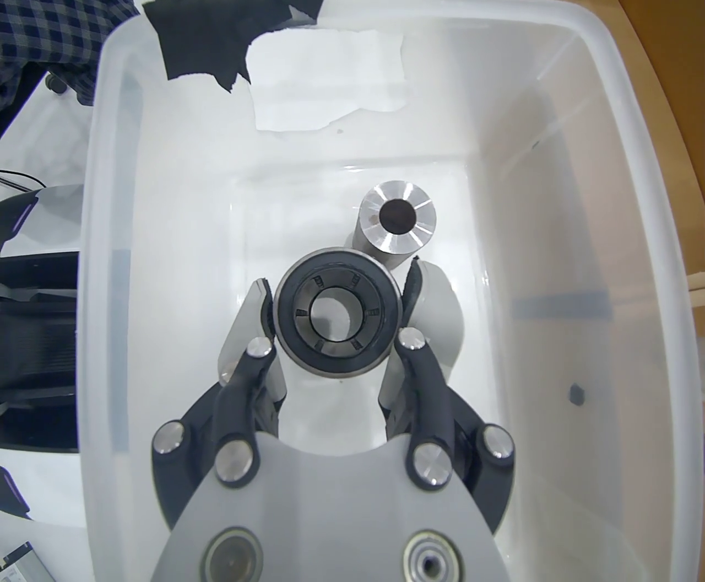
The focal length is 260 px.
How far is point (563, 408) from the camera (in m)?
0.122
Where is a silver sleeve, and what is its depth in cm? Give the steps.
Pixel: (397, 224)
Edge pixels: (361, 203), (427, 241)
Span in pixels = sqrt((427 - 361)**2 + (241 - 203)**2) = 76 px
Real span ~ 3.8 cm
Distance = focal length * real span / span in pixels = 260 * 3.8 / 76 = 13.0 cm
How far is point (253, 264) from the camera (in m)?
0.176
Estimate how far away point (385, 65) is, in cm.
11.2
